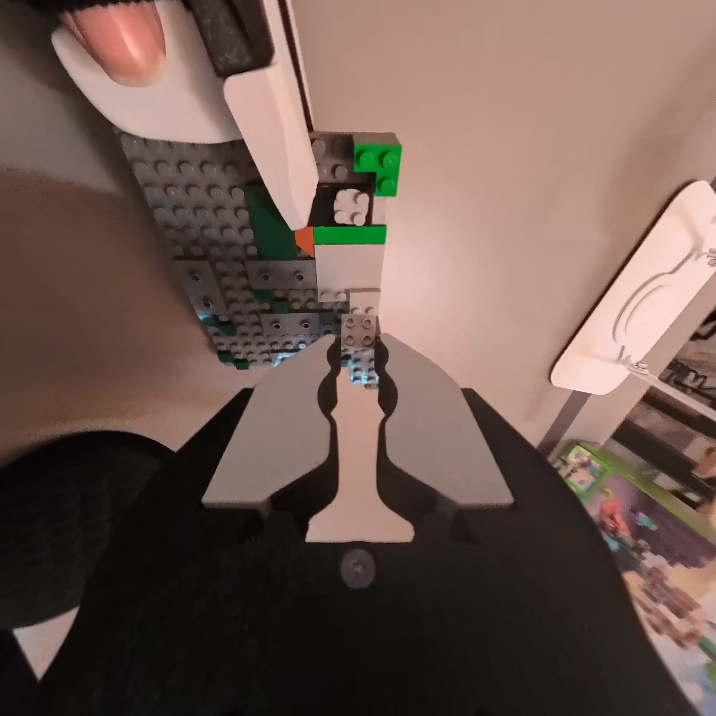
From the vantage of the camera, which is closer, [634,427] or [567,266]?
[567,266]

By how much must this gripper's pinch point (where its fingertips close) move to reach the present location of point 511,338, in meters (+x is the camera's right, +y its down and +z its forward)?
(0.149, -0.011, 0.149)

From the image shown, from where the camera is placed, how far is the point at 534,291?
272 millimetres

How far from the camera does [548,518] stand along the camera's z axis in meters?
0.06

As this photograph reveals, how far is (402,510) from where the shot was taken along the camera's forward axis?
2.88 inches

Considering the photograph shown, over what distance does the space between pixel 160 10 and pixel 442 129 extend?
0.508 feet

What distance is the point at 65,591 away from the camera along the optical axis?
22.1 centimetres

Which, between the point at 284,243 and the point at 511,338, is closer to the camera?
the point at 284,243

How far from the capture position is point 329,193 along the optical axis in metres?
0.12

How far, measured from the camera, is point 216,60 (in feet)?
0.23

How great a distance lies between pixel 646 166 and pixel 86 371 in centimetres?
43.1

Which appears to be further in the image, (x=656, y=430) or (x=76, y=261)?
(x=656, y=430)

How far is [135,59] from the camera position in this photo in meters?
0.07

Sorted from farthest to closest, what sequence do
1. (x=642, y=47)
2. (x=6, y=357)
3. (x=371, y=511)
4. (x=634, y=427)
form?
(x=634, y=427)
(x=371, y=511)
(x=642, y=47)
(x=6, y=357)

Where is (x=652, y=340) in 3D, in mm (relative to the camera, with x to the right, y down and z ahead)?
(379, -22, 387)

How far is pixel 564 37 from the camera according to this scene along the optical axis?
0.18 meters

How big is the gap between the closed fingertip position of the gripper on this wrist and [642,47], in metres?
0.27

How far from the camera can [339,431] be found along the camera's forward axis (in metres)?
0.27

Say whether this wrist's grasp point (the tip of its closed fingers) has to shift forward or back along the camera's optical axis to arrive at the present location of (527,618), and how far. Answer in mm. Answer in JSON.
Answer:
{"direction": "back", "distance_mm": 100}

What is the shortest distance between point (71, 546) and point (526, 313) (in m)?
0.40

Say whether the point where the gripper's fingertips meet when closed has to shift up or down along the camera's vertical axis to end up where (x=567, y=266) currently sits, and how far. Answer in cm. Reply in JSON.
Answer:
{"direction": "up", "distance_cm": 7.4}

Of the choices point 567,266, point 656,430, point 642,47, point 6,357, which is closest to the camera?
point 6,357

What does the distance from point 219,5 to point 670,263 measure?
0.44 meters

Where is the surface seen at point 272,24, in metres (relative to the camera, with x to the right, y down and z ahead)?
(-0.020, -0.077, 0.069)

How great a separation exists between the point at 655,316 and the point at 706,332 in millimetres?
2468

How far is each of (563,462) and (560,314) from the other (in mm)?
289

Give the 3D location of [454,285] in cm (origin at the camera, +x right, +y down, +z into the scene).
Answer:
(7.6, -5.7, 23.6)
